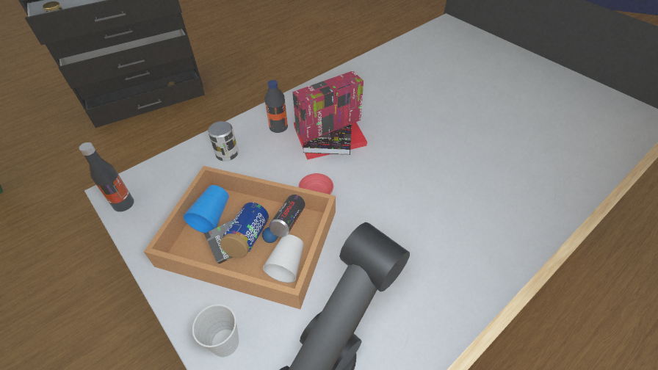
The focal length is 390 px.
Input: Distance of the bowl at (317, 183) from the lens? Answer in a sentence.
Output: The bowl at (317, 183) lies at roughly 118.6 cm from the camera.
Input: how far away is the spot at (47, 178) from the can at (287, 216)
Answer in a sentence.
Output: The distance from the can at (287, 216) to the spot at (47, 178) is 195.4 cm.
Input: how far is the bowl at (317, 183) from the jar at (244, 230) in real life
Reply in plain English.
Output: Straight-line distance, the jar at (244, 230) to the bowl at (317, 183): 31.5 cm.
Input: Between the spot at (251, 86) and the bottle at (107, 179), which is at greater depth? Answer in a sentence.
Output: Looking at the spot at (251, 86) and the bottle at (107, 179), the one further back is the spot at (251, 86).
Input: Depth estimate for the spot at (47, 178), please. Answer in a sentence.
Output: Seen from the camera, the spot at (47, 178) lies at a depth of 223.3 cm.
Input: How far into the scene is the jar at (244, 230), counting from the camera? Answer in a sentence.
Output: The jar at (244, 230) appears at a camera distance of 94.5 cm.
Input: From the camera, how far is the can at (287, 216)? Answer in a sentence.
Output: The estimated depth of the can at (287, 216) from the camera is 98.2 cm.
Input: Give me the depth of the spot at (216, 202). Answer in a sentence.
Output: The spot at (216, 202) appears at a camera distance of 105.2 cm.
